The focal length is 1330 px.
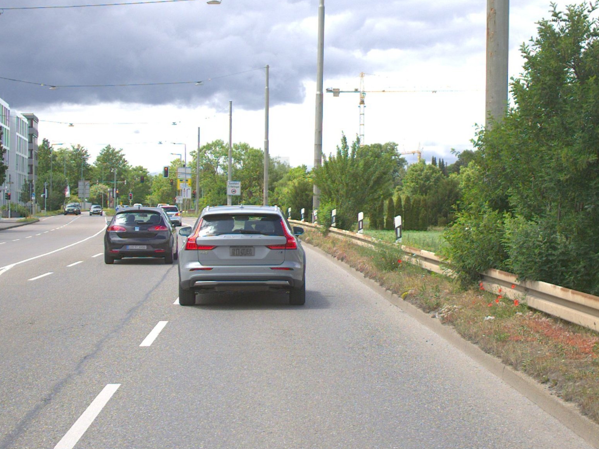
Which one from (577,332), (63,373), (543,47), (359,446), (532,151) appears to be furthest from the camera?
(532,151)

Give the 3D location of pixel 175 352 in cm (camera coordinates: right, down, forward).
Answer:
(-126, 130, 1353)

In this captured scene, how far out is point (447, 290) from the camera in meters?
18.8

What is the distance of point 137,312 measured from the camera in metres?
18.4

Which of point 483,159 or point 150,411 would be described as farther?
point 483,159

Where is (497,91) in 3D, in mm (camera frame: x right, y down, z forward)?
(2600, -1730, 17486)

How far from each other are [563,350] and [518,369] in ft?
1.85

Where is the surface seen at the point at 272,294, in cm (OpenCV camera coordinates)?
(-38, 96, 1846)

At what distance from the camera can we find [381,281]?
79.0 ft

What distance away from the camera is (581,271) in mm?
13934

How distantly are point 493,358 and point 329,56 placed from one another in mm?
40137

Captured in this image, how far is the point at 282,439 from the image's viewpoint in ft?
28.6

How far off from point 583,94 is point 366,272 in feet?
45.9

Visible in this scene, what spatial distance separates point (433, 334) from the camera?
15.5m

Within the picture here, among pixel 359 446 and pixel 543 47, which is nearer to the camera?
pixel 359 446

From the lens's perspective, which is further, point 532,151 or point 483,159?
point 483,159

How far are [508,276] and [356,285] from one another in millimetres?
8971

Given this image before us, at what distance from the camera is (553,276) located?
1400cm

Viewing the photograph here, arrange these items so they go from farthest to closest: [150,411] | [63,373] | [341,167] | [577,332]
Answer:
[341,167] > [577,332] > [63,373] > [150,411]

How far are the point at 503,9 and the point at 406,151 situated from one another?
26.1 meters

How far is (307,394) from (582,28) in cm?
524

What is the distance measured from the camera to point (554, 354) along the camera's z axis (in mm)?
11285

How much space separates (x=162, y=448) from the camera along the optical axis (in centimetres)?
832
